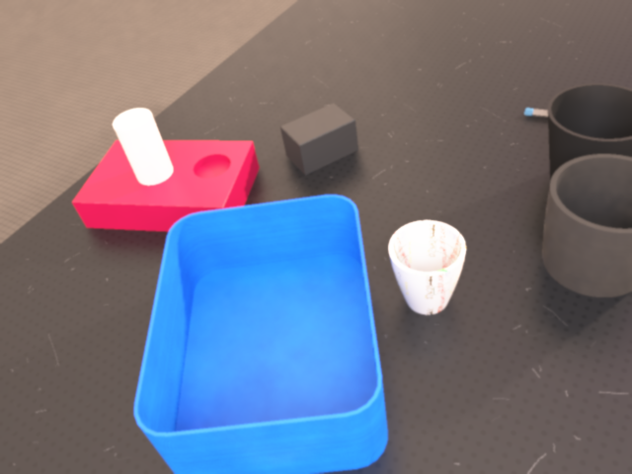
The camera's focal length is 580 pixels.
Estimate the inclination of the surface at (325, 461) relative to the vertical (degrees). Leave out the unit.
0
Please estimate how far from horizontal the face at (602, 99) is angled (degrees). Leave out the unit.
80
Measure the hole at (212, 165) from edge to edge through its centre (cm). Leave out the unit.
4.1
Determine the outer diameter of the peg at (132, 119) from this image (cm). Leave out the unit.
3.9
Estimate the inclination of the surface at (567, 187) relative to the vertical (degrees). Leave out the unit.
2
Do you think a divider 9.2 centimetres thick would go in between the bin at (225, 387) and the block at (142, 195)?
no
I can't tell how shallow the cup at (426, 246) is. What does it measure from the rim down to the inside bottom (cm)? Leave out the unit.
5.7
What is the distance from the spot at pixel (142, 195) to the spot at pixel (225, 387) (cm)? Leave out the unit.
24.0
